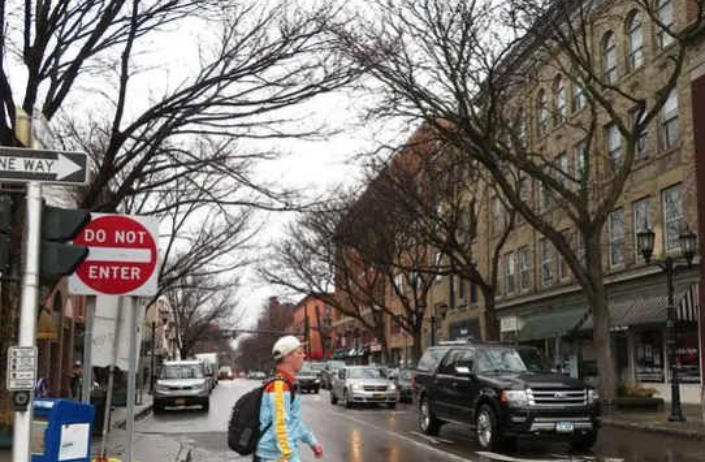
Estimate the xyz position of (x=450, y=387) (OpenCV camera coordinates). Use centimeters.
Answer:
(192, 305, 1600)

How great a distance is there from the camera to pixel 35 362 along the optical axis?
8.05m

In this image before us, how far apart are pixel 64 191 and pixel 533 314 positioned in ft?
69.3

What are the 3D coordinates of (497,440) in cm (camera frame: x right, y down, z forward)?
(247, 357, 1385)

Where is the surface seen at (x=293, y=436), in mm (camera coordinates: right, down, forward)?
(-437, 1531, 6173)

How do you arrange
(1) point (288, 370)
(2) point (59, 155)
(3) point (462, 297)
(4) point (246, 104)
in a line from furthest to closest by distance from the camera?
(3) point (462, 297) > (4) point (246, 104) > (2) point (59, 155) > (1) point (288, 370)

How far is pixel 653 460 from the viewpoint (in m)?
13.0

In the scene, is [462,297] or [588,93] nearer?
[588,93]

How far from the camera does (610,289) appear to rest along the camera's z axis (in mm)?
30389

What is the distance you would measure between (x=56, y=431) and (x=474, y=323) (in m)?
39.6

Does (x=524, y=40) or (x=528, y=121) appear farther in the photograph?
(x=528, y=121)

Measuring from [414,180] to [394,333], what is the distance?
126 feet

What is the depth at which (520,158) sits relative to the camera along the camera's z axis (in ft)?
73.5

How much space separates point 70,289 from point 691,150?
21.0 metres

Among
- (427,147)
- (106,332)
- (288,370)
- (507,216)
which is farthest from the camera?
(507,216)

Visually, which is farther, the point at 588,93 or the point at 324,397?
the point at 324,397

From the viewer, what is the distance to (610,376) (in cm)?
2170

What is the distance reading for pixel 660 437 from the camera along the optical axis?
1690 cm

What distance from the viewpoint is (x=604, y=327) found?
21872mm

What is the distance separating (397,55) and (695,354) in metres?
13.1

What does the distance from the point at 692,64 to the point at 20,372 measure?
23.6 m

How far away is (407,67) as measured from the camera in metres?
22.4

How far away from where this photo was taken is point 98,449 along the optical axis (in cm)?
1517
